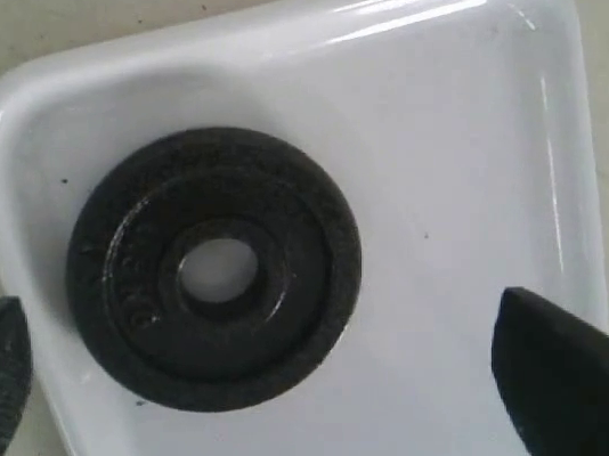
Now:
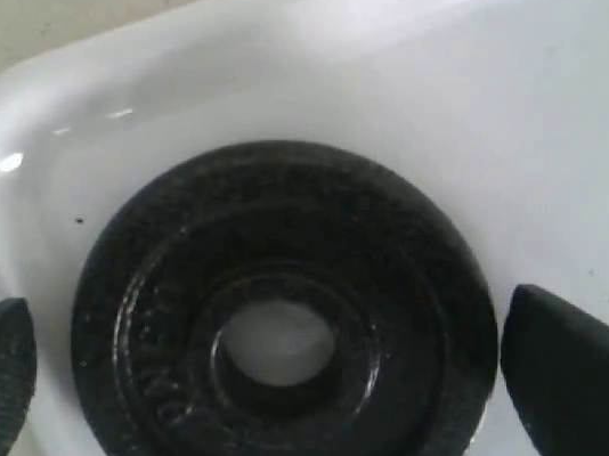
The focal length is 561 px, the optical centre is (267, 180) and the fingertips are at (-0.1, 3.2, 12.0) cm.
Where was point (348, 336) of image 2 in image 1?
[271, 262]
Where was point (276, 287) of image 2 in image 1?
[224, 228]
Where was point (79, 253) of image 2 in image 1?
[65, 205]
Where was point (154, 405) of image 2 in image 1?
[129, 314]
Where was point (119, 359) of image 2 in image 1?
[107, 280]
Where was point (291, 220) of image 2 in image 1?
[233, 180]
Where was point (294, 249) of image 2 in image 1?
[235, 200]
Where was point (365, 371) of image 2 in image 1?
[280, 285]
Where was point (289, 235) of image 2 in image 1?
[232, 190]
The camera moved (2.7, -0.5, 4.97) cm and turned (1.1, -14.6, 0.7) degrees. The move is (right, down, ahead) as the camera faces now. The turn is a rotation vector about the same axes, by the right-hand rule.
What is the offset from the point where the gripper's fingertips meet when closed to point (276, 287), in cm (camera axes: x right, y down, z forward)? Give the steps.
Same point in image 1: (224, 228)
Lens distortion: small
Without the rotation = (224, 228) rotated by (-1.1, 14.6, -0.7) degrees = (369, 239)
Shift in x = 369 − 276 = 93 px
Pixels from centre = 369 − 267 = 102 px
Depth = (focal length × move right − pixels from centre × move ahead) ÷ shift = (561 × 2.7 − 102 × 4.97) ÷ 93 = (1514.7 − 506.94) ÷ 93 = 1007.76 ÷ 93 = 10.8 cm
Right of the camera = (x − centre x) × depth ÷ focal length = (276 − 267) × 10.8 ÷ 561 = 0.2 cm
Down from the camera = (y − centre y) × depth ÷ focal length = (287 − 180) × 10.8 ÷ 561 = 2.1 cm
From the fingertips = (right, down, depth) − fingertips = (0.2, 2.1, 10.8) − (-0.1, 3.2, 12.0) = (0.3, -1.1, -1.2) cm
Between the fingers? maybe
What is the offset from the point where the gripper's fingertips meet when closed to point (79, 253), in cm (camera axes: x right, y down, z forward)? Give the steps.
Same point in image 1: (65, 205)
Lens distortion: small
Without the rotation = (65, 205) rotated by (-1.1, 14.6, -0.7) degrees = (216, 216)
Shift in x = 216 − 79 = 137 px
Pixels from centre = 216 − 267 = -51 px
Depth = (focal length × move right − pixels from centre × move ahead) ÷ shift = (561 × 2.7 − (-51) × 4.97) ÷ 137 = (1514.7 − (-253.47)) ÷ 137 = 1768.17 ÷ 137 = 12.9 cm
Right of the camera = (x − centre x) × depth ÷ focal length = (79 − 267) × 12.9 ÷ 561 = -4.3 cm
Down from the camera = (y − centre y) × depth ÷ focal length = (253 − 180) × 12.9 ÷ 561 = 1.7 cm
From the fingertips = (right, down, depth) − fingertips = (-4.3, 1.7, 12.9) − (-0.1, 3.2, 12.0) = (-4.2, -1.5, 0.9) cm
Between the fingers? maybe
